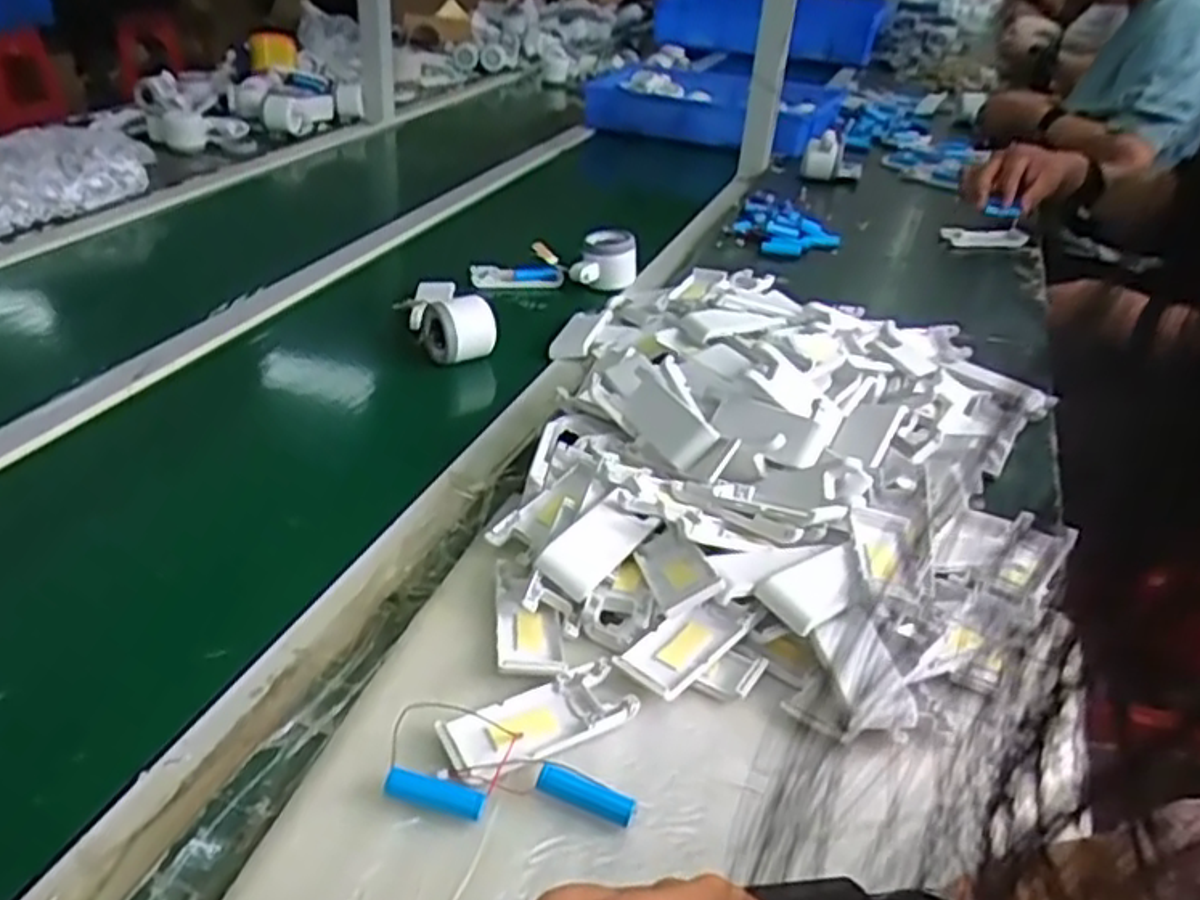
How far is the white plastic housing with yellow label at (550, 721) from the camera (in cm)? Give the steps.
Edge pixels: (451, 769), (637, 697)
Actual size ≈ 10.8 cm
Size in pixels = sqrt((637 - 451)^2 + (769 - 697)^2) = 199 px
Focal length ≈ 910 px
Depth = focal length * actual size / size in pixels = 910 * 10.8 / 199 = 49.4 cm
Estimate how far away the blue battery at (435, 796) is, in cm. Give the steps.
Edge pixels: (385, 780), (484, 806)
Actual size ≈ 5.1 cm
Size in pixels = sqrt((484 - 385)^2 + (806 - 780)^2) = 102 px
Depth = focal length * actual size / size in pixels = 910 * 5.1 / 102 = 45.5 cm
